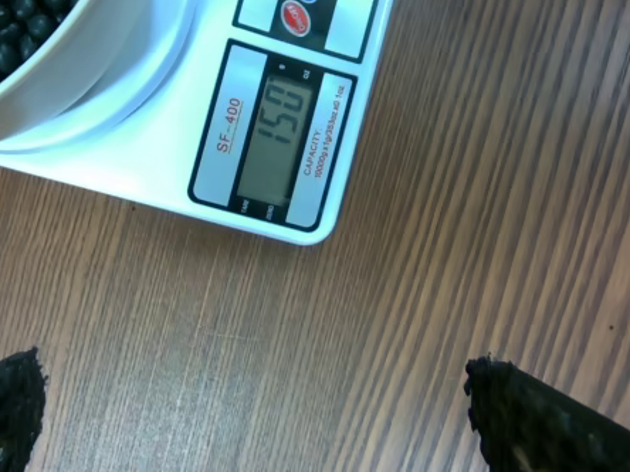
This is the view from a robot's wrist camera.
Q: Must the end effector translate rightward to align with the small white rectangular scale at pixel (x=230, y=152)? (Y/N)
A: N
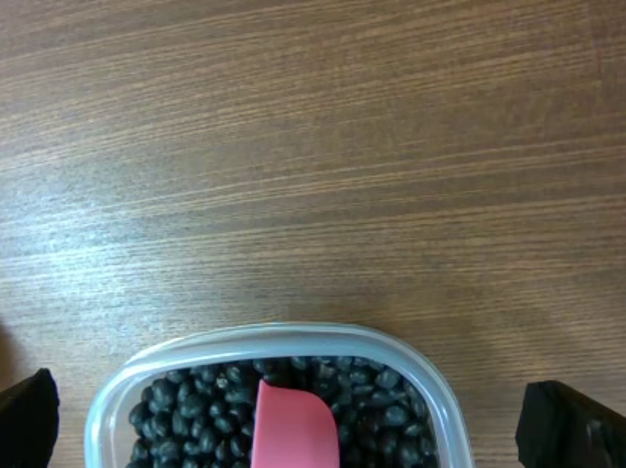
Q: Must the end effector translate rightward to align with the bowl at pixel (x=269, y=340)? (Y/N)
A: N
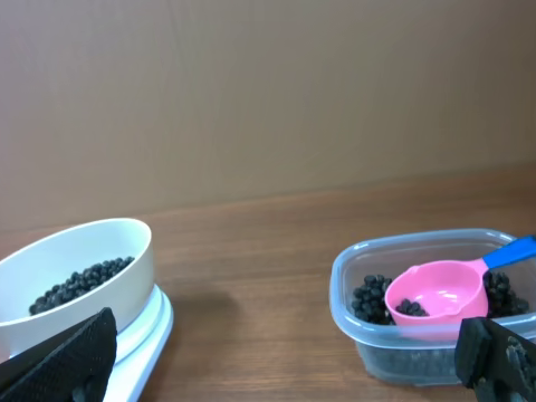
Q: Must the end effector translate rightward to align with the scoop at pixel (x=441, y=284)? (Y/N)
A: Y
